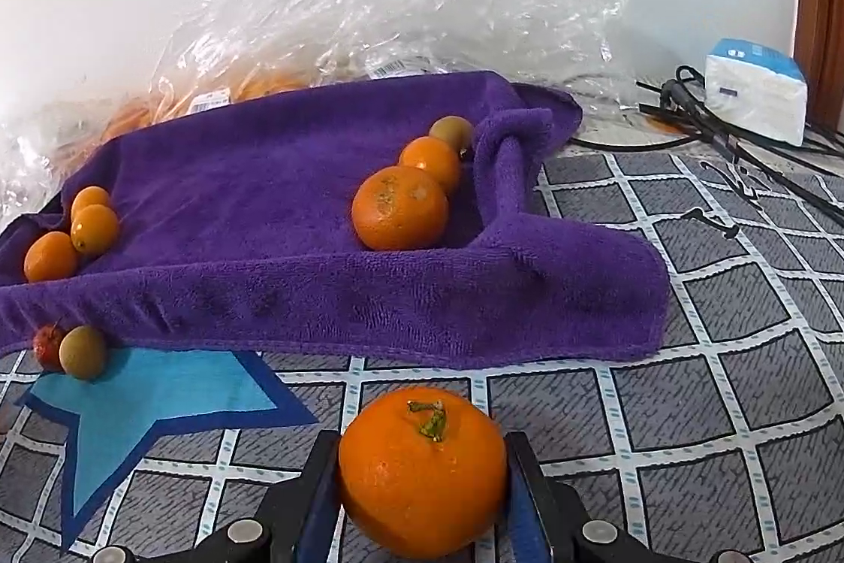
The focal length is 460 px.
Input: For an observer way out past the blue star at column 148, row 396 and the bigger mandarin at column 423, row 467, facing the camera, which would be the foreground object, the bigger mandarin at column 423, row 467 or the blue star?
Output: The blue star
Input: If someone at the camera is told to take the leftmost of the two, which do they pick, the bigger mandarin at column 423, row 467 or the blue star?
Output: The blue star
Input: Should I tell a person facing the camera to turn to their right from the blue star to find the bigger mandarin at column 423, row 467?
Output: No
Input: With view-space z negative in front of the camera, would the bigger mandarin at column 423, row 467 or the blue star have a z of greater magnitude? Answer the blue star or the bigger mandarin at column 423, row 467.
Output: The blue star
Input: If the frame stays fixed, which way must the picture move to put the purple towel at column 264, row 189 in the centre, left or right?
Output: Right
